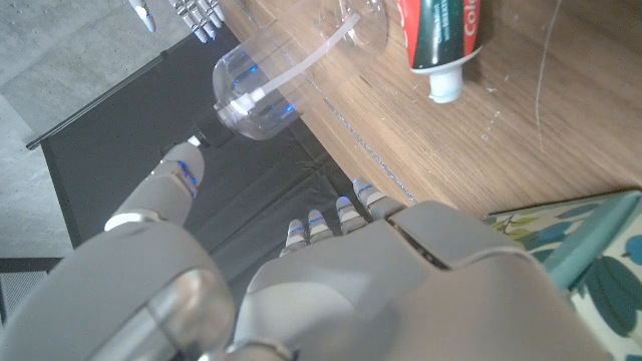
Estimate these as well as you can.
<question>From where the camera stands, is the spot at pixel column 389, row 109 or the spot at pixel column 460, row 46 closer?</question>
<answer>The spot at pixel column 460, row 46</answer>
<question>From where the camera stands, is the spot at pixel column 65, row 41 or the toothpaste cap at column 444, row 82 closer?</question>
<answer>The toothpaste cap at column 444, row 82</answer>
<question>From where the camera stands, is the spot at pixel column 513, row 221 or the spot at pixel column 189, row 121 closer?</question>
<answer>The spot at pixel column 513, row 221</answer>
